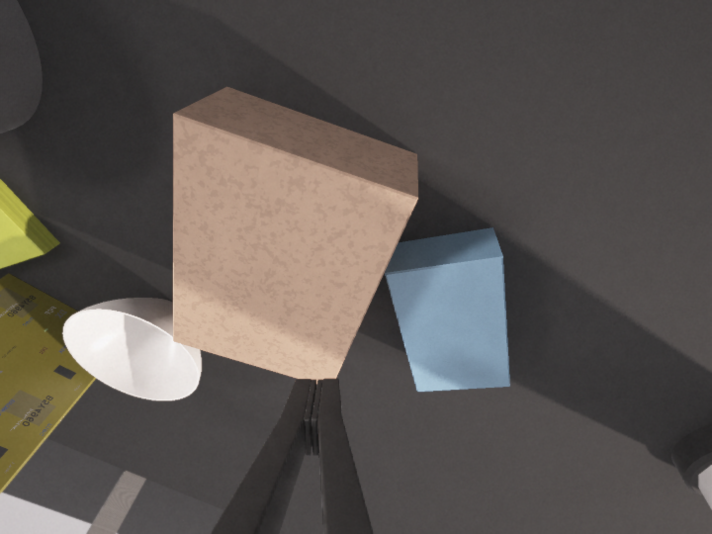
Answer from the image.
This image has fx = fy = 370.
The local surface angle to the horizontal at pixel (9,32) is 89°.
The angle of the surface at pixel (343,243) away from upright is 90°.
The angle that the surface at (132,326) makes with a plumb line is 41°.
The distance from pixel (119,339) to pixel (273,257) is 177mm.
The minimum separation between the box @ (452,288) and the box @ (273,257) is 4mm.
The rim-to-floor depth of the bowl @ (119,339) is 38mm.
